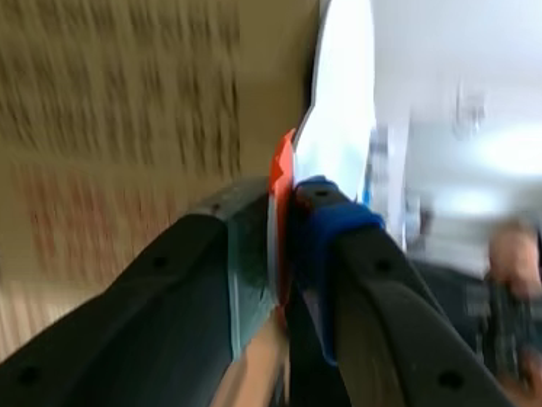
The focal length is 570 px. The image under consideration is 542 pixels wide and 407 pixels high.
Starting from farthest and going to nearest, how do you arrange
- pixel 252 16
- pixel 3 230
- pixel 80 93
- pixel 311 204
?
pixel 3 230, pixel 80 93, pixel 252 16, pixel 311 204

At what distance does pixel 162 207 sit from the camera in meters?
0.176

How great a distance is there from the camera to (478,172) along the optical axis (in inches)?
110.72

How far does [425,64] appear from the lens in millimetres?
2622

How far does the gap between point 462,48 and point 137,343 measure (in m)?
2.577

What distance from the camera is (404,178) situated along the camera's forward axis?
2.890 meters

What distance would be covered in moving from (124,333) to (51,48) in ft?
0.367

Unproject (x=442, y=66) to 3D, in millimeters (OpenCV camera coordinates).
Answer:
(810, -651, 2600)

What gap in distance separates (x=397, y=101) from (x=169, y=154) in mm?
2737

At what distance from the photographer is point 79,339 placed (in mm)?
70

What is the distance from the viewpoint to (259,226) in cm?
10.9

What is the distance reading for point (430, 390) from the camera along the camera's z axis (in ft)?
0.200

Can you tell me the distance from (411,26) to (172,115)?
2355mm

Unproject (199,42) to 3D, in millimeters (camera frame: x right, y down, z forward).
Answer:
(-18, -41, 147)

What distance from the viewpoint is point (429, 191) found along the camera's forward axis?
290.4cm

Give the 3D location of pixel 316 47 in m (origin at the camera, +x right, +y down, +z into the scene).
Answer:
(0.012, -0.040, 0.144)

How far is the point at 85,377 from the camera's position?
6.5 cm

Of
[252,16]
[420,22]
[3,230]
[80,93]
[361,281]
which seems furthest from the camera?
[420,22]

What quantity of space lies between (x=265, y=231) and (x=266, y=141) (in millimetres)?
48

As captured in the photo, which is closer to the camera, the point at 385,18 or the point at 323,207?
the point at 323,207

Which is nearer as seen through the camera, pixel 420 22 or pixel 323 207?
pixel 323 207

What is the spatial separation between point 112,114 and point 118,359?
0.351 feet

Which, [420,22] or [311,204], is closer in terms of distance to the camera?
[311,204]
